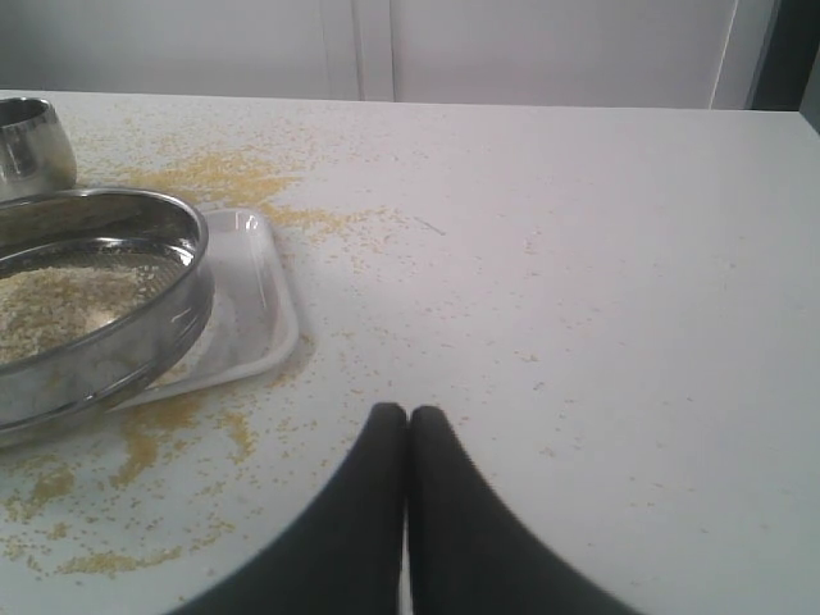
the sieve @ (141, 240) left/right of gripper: left
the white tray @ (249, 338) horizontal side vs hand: left
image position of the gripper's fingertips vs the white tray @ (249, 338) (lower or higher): lower
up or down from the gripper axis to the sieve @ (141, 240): down
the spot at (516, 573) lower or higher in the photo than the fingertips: lower
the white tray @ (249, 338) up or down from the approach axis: down
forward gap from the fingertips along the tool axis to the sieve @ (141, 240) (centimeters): 33.4
